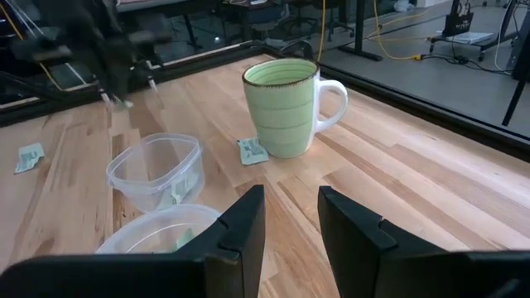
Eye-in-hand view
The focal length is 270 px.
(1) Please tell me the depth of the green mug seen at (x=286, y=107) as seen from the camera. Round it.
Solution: 11 in
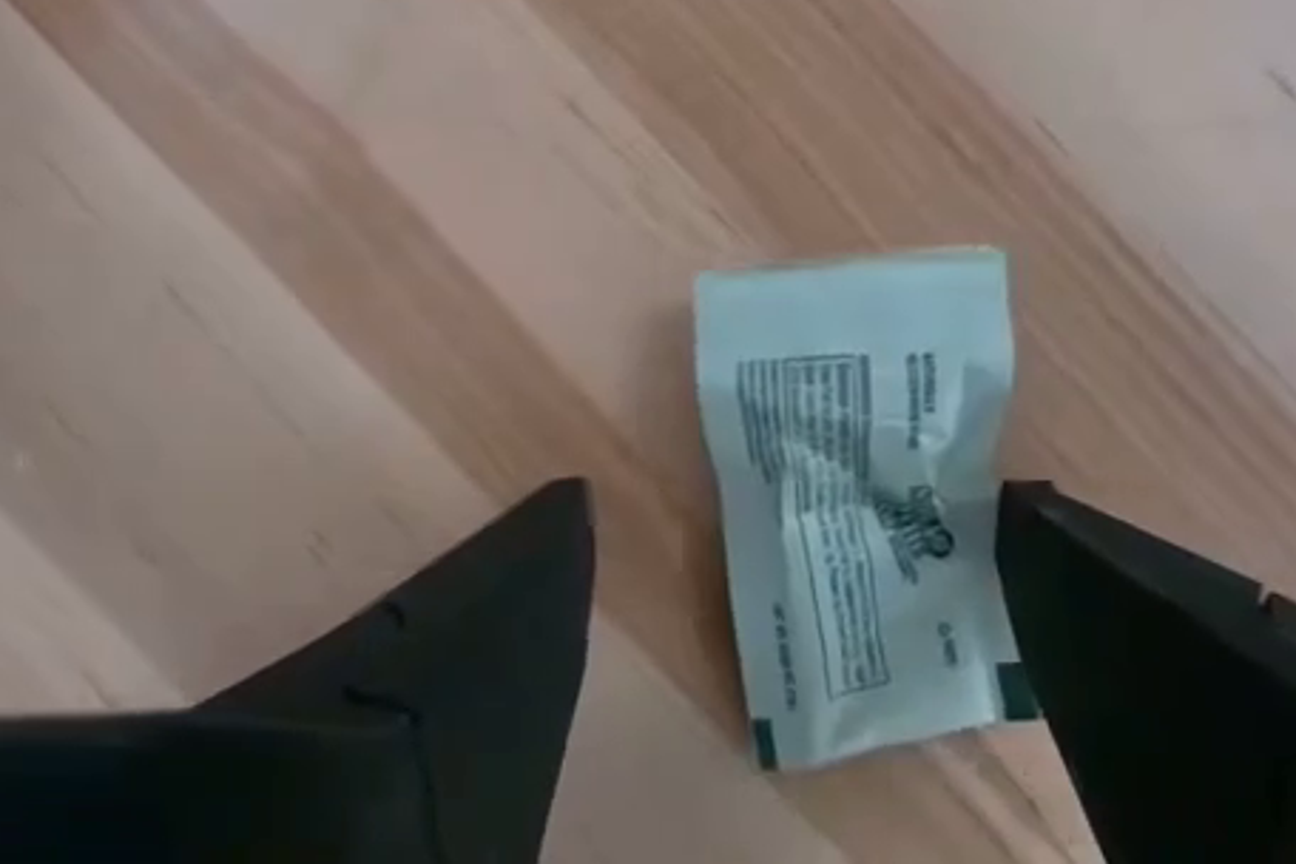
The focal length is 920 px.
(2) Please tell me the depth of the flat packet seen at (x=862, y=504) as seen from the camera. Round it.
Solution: 4 in
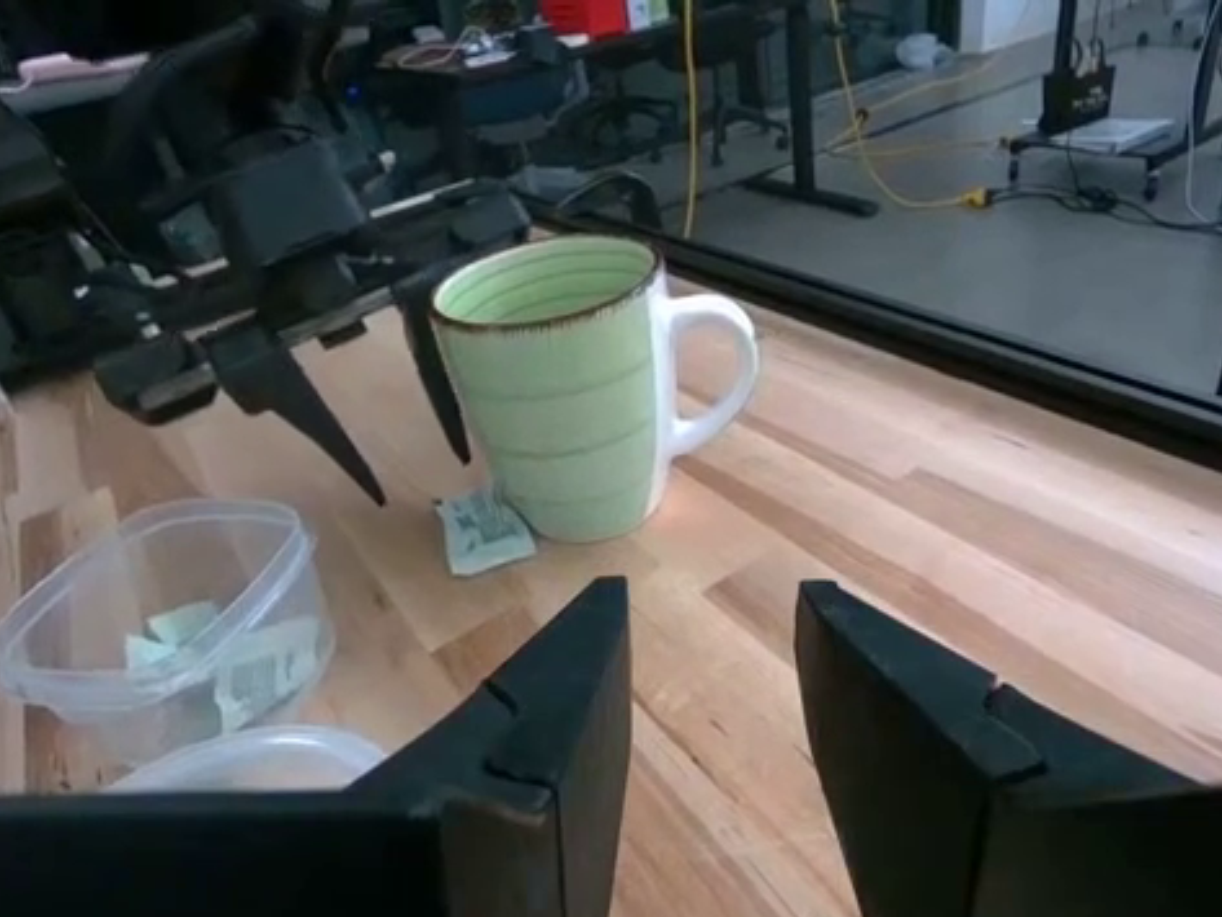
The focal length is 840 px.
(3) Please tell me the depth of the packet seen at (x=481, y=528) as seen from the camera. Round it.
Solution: 14 in
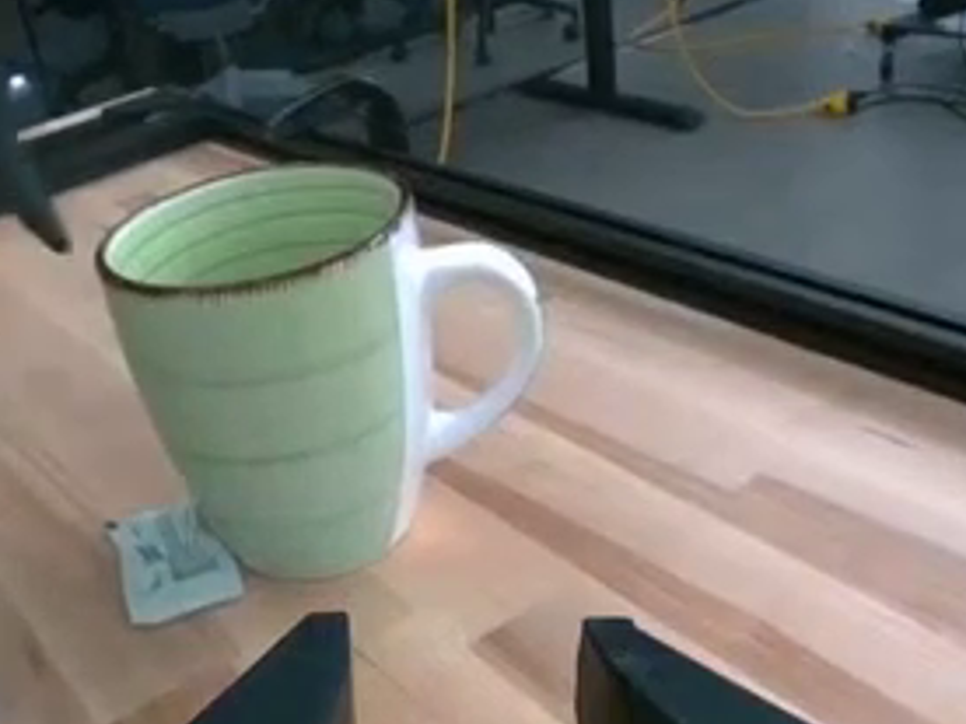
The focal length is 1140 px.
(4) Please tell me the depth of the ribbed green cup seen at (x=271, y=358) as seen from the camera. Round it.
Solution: 11 in
